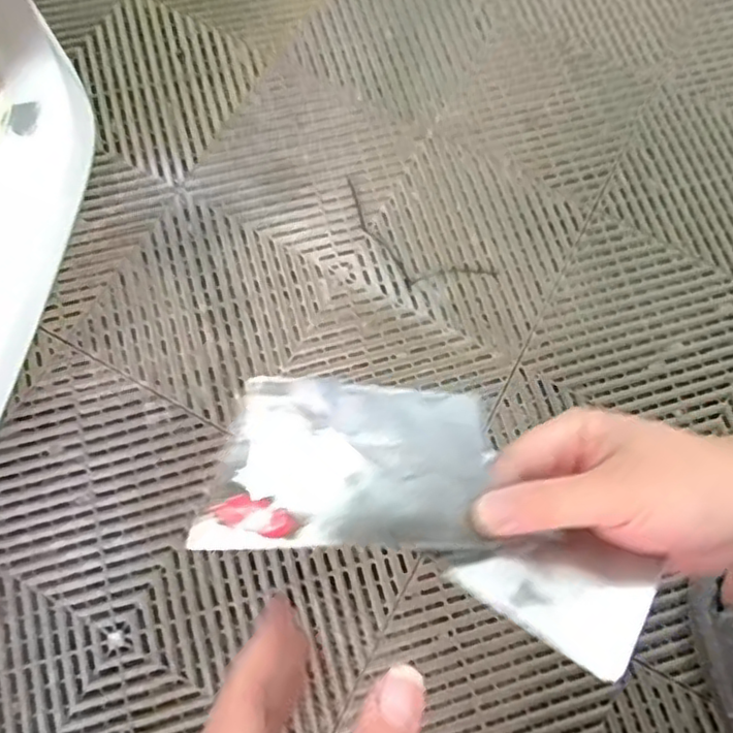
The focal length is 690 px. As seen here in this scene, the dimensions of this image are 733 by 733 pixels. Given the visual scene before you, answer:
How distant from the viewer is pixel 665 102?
805 millimetres

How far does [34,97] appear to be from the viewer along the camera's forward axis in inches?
13.59

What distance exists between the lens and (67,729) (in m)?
0.576

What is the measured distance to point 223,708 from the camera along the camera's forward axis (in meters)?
0.259

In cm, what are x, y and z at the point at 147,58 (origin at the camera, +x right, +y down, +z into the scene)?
(-25.1, -35.2, 78.5)

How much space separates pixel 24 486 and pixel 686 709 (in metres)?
0.625

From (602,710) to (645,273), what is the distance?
43.3 centimetres

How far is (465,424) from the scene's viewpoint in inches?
12.98

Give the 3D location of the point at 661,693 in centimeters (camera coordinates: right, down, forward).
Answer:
(25.9, 28.7, 60.4)

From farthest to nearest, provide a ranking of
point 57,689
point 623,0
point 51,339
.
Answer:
1. point 623,0
2. point 51,339
3. point 57,689

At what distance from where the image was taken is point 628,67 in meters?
0.823

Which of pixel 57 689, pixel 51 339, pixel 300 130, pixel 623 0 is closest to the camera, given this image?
pixel 57 689

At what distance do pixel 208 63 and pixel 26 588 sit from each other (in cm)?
58.6

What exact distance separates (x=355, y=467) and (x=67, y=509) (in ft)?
1.411

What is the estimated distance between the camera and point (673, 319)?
2.360ft

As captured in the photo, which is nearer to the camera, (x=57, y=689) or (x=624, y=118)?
(x=57, y=689)

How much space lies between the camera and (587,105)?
31.56 inches

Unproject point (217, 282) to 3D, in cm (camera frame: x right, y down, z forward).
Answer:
(-15.4, -8.7, 71.1)

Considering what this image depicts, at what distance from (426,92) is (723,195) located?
1.156ft

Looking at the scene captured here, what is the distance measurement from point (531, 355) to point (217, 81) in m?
0.467

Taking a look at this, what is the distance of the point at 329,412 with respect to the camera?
0.307 metres

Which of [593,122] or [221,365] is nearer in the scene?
[221,365]

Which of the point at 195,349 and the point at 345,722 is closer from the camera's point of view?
the point at 345,722
